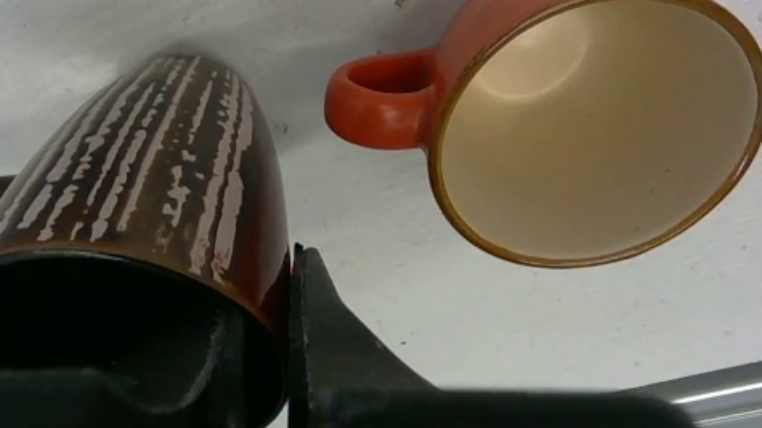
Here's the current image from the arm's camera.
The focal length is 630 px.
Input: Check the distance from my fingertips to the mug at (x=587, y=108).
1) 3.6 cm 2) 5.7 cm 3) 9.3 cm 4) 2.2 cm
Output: 3
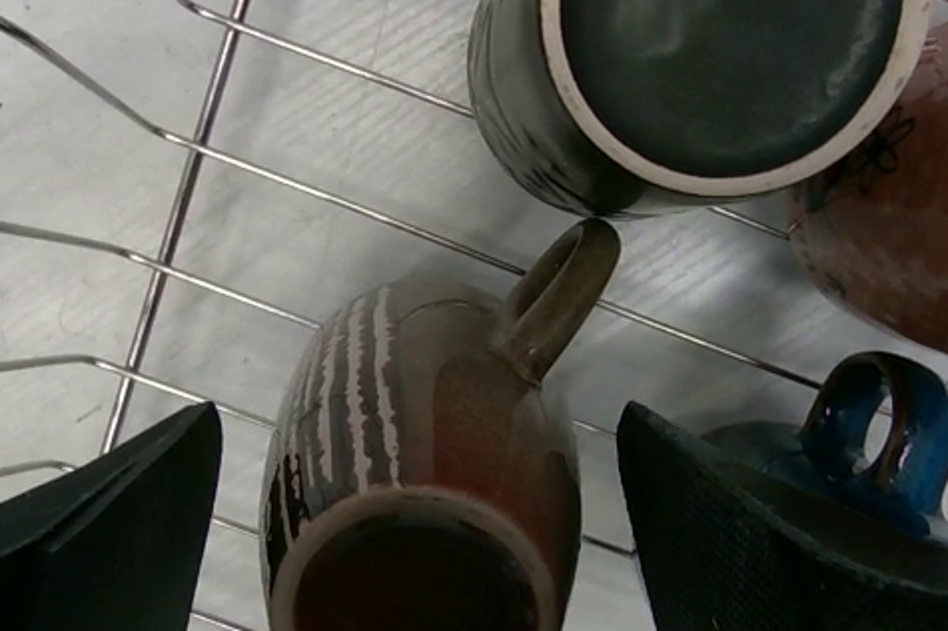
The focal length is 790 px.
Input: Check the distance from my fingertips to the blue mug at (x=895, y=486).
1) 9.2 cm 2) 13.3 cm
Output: 1
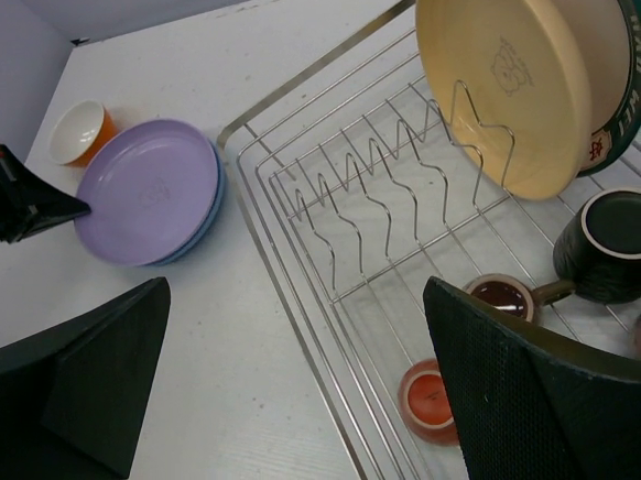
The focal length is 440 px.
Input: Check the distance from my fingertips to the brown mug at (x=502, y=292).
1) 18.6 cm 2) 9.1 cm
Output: 1
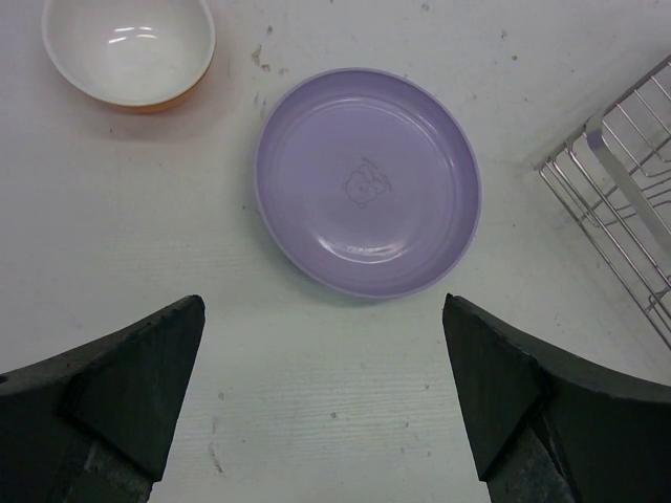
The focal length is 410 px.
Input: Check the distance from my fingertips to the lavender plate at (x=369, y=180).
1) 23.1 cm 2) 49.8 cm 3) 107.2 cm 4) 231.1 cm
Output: 1
